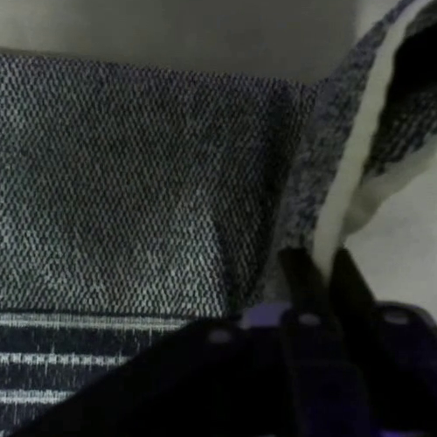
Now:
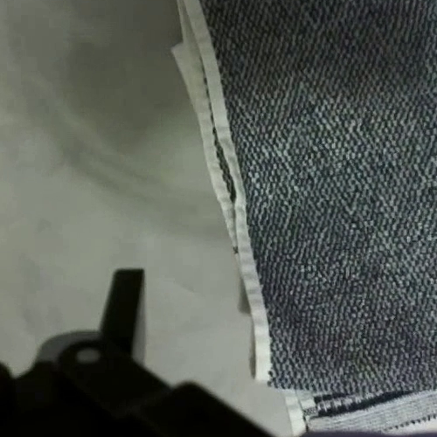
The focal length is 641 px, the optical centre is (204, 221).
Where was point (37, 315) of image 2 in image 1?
out of view
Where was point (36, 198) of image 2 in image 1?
out of view
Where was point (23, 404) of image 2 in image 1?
on the gripper
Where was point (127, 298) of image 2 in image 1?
on the gripper
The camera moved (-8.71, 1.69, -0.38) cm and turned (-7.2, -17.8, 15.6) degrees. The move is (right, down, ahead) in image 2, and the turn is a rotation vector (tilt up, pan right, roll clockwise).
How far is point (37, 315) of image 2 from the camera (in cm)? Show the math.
Match in image 1: out of view, so can't triangulate
Depth ≈ 39.2 cm
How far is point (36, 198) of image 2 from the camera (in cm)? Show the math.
Match in image 1: out of view, so can't triangulate
Depth ≈ 38.3 cm
